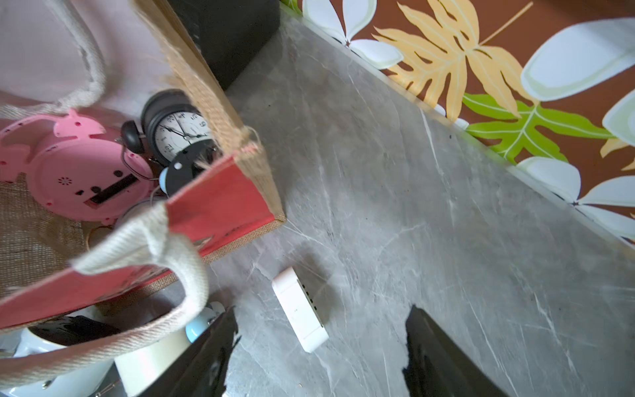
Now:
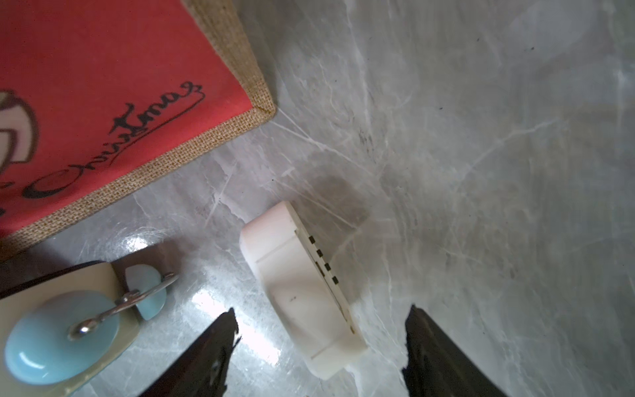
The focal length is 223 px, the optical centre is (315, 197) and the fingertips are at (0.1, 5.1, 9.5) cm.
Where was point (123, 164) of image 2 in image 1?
[209, 248]
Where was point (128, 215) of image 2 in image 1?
[207, 275]
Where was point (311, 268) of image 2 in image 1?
[304, 298]
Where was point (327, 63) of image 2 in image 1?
[311, 197]
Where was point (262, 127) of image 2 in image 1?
[278, 228]
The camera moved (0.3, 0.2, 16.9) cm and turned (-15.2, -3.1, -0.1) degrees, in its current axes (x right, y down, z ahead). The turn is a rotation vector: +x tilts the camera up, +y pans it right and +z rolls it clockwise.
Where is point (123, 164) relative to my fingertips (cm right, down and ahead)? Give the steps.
In image 1: (209, 248)
Lens distortion: small
Without the rotation = (209, 248) rotated by (15.2, 3.1, 0.1) degrees = (226, 187)
Disparity in x = 226 − 123 = 103 px
Pixels from centre = 226 − 315 = -89 px
Depth = (focal length × move right − pixels from centre × move ahead) ÷ disparity = (223 × 0.3 − (-89) × 16.9) ÷ 103 = (66.9 − (-1504.1)) ÷ 103 = 1571 ÷ 103 = 15.3 cm
Right of the camera ≈ -13.3 cm
Down from the camera ≈ -2.1 cm
Offset = (right, down, depth) − fingertips = (-13.3, -2.1, 15.3) − (0.1, 5.1, 9.5) = (-13.4, -7.2, 5.8) cm
Between the fingers? no
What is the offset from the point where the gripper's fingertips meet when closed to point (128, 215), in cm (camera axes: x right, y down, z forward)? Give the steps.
In image 1: (207, 275)
Lens distortion: small
Without the rotation = (207, 275) rotated by (15.2, 3.1, 0.1) degrees = (227, 212)
Disparity in x = 227 − 128 = 99 px
Pixels from centre = 227 − 315 = -88 px
Depth = (focal length × move right − pixels from centre × move ahead) ÷ disparity = (223 × 0.3 − (-88) × 16.9) ÷ 99 = (66.9 − (-1487.2)) ÷ 99 = 1554.1 ÷ 99 = 15.7 cm
Right of the camera = (x − centre x) × depth ÷ focal length = (128 − 315) × 15.7 ÷ 223 = -13.2 cm
Down from the camera = (y − centre y) × depth ÷ focal length = (215 − 197) × 15.7 ÷ 223 = 1.3 cm
Offset = (right, down, depth) − fingertips = (-13.2, 1.3, 15.7) − (0.1, 5.1, 9.5) = (-13.3, -3.8, 6.2) cm
Between the fingers? no
